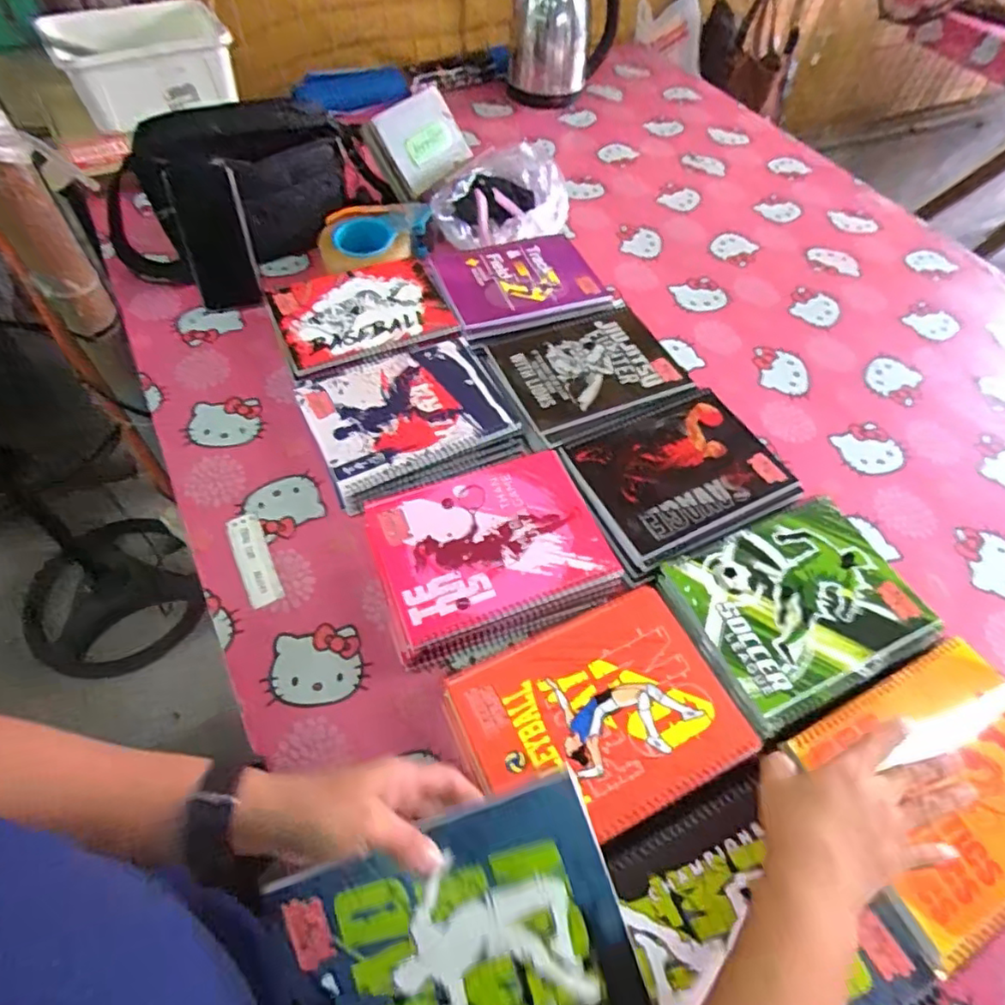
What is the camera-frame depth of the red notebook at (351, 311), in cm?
70.8
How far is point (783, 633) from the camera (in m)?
0.519
